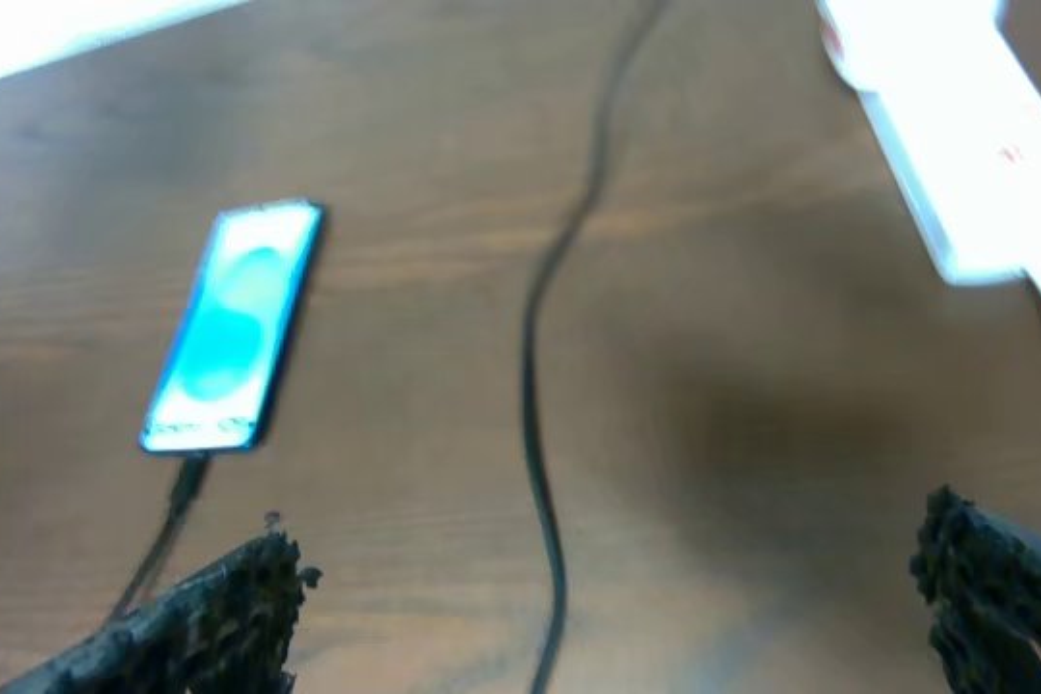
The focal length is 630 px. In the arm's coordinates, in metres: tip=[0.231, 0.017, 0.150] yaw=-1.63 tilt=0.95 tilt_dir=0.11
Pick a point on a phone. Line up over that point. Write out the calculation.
Phone: pixel (213, 392)
Spot straight below the gripper: (681, 640)
Offset right in the image ≈ -0.239 m
Offset up in the image ≈ 0.119 m
Image right, in the arm's axes = (cos(yaw), sin(yaw)) = (cos(-1.63), sin(-1.63)) = (-0.059, -0.998)
Image up, in the arm's axes = (-sin(yaw), cos(yaw)) = (0.998, -0.059)
Move = offset right × image right + offset up × image up = -0.239 × (-0.059, -0.998) + 0.119 × (0.998, -0.059) = (0.133, 0.232) m
Goal = tip + move = (0.231, 0.017) + (0.133, 0.232) = (0.364, 0.249) m
Length of the move = √(0.133² + 0.232²) = 0.267 m
Lined up before moving (within 0.02 m)? 0.267 ≥ 0.02, so no
